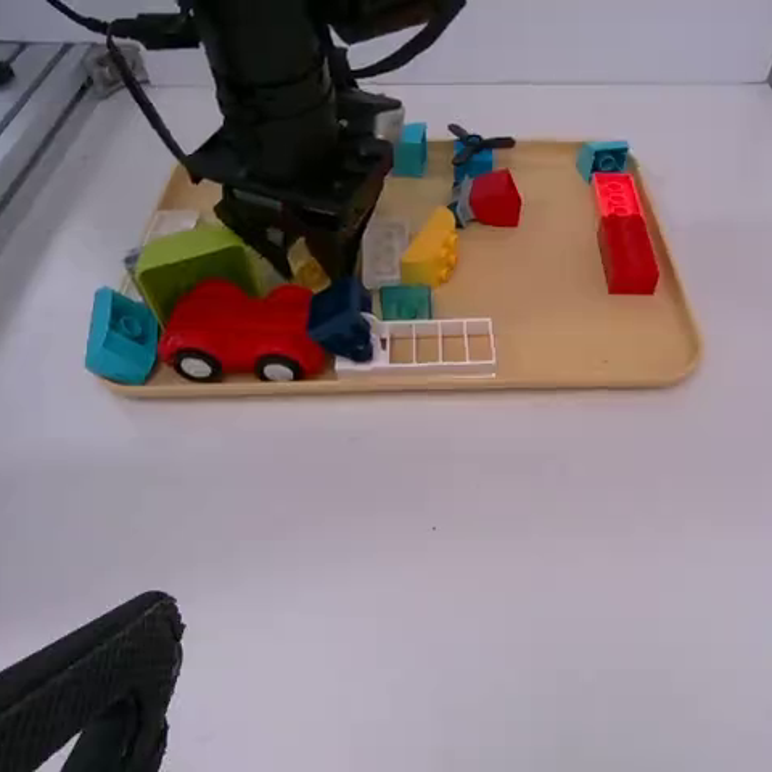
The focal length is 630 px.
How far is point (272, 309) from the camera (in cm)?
37.3
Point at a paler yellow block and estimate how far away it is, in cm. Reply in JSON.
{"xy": [431, 258], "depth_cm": 41.8}
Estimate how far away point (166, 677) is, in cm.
9.1
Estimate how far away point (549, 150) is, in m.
0.547
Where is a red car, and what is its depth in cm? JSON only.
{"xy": [224, 330], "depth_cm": 36.4}
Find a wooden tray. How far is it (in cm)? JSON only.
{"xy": [531, 277], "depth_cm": 45.0}
